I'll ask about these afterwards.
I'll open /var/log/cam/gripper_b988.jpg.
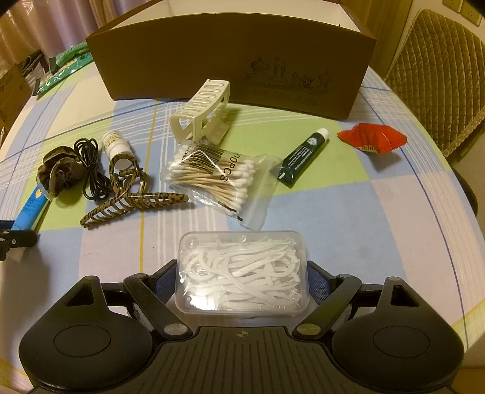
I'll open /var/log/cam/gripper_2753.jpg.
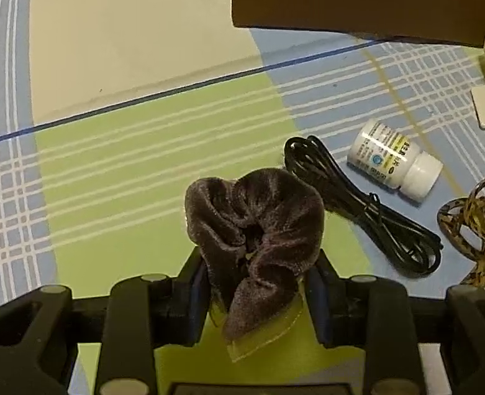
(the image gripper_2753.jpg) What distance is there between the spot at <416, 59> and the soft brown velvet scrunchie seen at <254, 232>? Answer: 20.8 centimeters
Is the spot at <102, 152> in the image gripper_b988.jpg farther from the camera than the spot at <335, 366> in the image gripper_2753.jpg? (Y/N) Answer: Y
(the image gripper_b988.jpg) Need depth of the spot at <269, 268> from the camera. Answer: 11.8 centimeters
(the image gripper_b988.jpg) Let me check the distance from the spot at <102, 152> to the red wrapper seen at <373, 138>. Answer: 29.8 centimeters
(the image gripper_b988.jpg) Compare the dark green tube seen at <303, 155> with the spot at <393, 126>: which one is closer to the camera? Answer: the dark green tube seen at <303, 155>
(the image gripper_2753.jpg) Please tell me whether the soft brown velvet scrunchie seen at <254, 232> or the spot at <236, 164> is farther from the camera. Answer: the spot at <236, 164>
